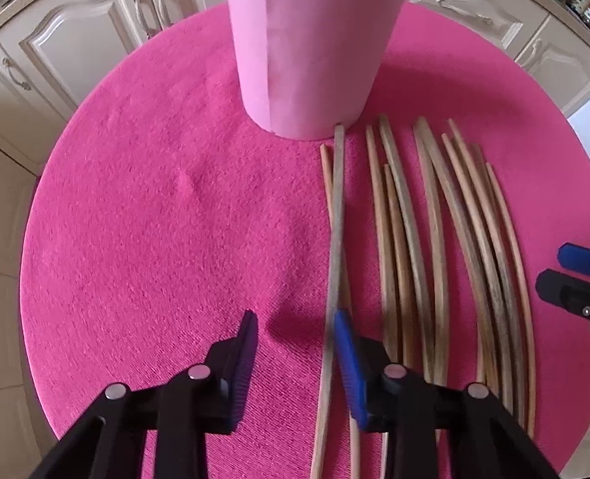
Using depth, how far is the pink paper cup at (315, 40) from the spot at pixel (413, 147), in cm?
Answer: 10.1
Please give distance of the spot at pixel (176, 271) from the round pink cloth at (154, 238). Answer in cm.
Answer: 2.3
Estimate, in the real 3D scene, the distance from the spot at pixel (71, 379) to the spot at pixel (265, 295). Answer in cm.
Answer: 13.5
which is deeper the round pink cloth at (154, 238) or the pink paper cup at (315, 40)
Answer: round pink cloth
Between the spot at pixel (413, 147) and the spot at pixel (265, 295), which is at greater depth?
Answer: spot at pixel (413, 147)
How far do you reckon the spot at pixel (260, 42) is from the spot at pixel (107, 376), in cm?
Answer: 18.4
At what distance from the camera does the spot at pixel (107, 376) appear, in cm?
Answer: 11.8
